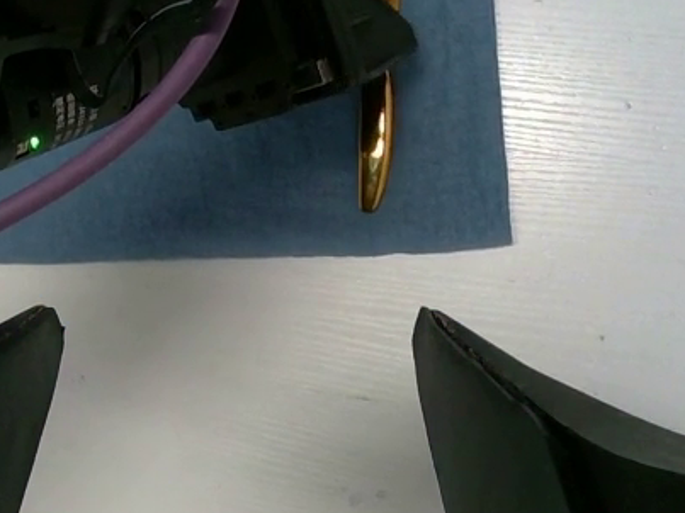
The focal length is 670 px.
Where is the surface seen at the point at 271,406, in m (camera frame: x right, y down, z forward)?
(-0.041, 0.085, 0.375)

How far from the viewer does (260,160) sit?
0.369 metres

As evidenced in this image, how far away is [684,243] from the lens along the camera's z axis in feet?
1.108

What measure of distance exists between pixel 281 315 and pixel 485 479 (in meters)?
0.272

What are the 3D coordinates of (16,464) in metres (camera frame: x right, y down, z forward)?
(-0.061, 0.039, 0.118)

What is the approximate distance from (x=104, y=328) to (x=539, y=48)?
289 millimetres

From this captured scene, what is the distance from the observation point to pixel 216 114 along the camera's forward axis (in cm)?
28.6

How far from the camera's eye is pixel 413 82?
1.162 feet

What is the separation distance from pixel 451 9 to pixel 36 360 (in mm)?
292

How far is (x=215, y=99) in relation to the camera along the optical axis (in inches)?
10.93

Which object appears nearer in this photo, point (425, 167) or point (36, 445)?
point (36, 445)

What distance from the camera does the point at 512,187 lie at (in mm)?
350

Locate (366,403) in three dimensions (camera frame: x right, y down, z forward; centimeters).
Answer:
(1.2, 8.0, 36.6)

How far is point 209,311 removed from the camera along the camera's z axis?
38.0 cm

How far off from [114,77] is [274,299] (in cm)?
18.9

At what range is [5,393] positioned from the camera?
112 mm

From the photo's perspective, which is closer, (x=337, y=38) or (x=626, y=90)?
(x=337, y=38)

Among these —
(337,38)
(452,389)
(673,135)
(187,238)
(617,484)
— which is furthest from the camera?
(187,238)

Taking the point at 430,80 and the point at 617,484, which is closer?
the point at 617,484

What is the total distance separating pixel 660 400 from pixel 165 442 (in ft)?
0.871

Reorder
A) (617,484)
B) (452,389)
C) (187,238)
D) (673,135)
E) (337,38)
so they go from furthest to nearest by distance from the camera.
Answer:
(187,238) > (673,135) > (337,38) > (452,389) > (617,484)

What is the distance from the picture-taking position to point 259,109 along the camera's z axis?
0.273 metres

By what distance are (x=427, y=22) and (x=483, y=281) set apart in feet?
0.450
